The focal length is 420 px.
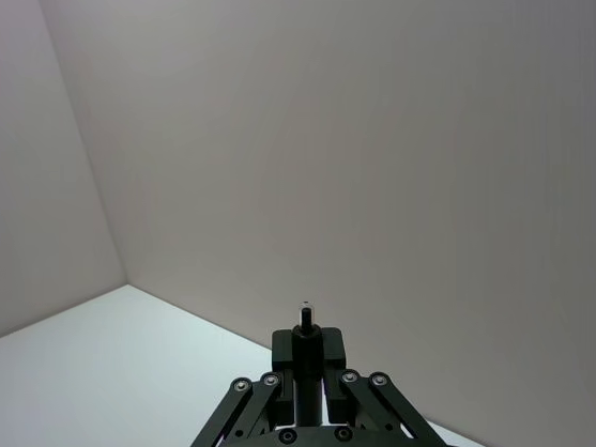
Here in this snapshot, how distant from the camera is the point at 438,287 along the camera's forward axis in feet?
1.220

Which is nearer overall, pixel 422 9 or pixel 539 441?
pixel 422 9

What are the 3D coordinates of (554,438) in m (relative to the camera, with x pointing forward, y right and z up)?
(0.340, 0.207, -0.174)

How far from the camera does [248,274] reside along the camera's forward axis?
0.583m

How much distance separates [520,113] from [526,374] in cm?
20.7

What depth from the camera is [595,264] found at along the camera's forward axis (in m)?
0.276

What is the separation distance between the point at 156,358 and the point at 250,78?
1.421ft

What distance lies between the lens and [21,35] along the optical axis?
29.24 inches

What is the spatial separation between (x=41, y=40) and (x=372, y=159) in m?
0.722

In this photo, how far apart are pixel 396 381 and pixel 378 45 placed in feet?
1.093

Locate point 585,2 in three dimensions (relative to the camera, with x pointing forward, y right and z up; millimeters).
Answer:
(234, 162, 125)

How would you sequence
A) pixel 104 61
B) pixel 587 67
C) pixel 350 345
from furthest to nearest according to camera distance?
pixel 104 61, pixel 350 345, pixel 587 67

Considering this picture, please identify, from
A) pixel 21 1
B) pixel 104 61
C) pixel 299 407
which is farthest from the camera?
pixel 21 1

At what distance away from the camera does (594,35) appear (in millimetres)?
236

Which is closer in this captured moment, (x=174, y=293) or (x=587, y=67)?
(x=587, y=67)

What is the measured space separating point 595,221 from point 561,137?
2.30 inches

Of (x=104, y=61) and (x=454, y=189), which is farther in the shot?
(x=104, y=61)

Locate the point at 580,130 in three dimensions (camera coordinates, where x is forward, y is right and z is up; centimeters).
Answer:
(25.7, 17.4, 5.7)

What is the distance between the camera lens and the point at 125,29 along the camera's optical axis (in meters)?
0.590

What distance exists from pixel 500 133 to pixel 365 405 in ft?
0.761

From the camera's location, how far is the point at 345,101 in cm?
37.4

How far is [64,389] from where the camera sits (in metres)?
0.600

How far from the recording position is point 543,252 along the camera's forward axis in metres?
0.298
